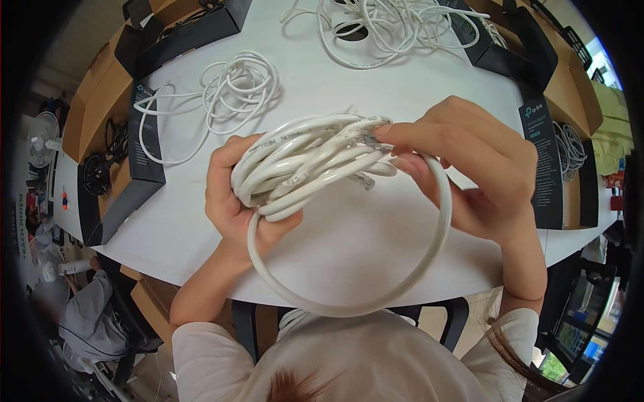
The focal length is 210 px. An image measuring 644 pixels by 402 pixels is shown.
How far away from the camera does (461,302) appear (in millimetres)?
381

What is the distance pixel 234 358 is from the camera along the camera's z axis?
0.177m

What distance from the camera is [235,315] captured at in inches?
15.40

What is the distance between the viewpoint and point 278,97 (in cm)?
26.0

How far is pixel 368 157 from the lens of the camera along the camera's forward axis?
107 mm

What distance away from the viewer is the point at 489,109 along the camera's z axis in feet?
0.807

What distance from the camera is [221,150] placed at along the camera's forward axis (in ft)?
0.363

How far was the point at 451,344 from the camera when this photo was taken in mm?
360

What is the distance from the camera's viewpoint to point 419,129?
84mm
